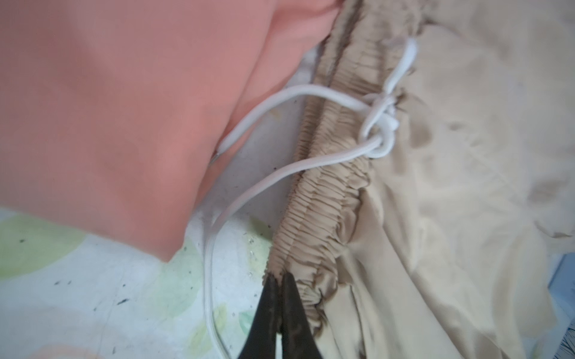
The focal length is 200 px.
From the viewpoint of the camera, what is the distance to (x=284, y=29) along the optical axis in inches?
3.91

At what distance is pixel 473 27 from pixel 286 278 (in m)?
0.20

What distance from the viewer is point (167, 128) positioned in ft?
0.27

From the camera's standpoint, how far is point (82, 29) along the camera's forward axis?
0.230 feet

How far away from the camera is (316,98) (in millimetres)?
121

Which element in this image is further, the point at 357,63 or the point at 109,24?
the point at 357,63

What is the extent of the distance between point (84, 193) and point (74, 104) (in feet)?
0.09

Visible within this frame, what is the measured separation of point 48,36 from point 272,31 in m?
0.08

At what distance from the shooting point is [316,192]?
0.11m

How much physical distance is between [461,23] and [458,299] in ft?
0.64

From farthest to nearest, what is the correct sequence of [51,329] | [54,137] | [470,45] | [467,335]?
1. [467,335]
2. [470,45]
3. [51,329]
4. [54,137]

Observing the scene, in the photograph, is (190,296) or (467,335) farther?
(467,335)

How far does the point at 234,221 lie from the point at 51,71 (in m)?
0.10

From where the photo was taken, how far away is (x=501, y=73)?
0.15m

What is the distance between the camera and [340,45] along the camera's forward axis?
0.12m

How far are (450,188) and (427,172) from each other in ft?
0.09

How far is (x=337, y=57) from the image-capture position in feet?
0.39

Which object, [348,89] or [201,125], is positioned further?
[348,89]

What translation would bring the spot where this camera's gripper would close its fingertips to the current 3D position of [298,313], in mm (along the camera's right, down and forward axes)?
(7, -6, -25)

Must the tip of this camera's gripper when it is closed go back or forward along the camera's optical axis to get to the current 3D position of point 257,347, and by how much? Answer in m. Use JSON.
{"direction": "back", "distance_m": 0.036}

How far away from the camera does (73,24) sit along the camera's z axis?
69mm

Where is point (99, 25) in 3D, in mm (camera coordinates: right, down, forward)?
(-64, -49, 72)

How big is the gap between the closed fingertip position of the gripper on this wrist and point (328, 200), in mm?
48

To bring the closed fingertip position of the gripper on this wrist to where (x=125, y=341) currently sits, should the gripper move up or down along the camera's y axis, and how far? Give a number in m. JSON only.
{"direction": "down", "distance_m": 0.038}

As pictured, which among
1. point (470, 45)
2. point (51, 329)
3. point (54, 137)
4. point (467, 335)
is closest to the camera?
point (54, 137)

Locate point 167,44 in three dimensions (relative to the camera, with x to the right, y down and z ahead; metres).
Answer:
(-0.044, -0.047, 0.079)

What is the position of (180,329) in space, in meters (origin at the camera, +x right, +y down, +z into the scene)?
(-0.061, 0.090, 0.124)
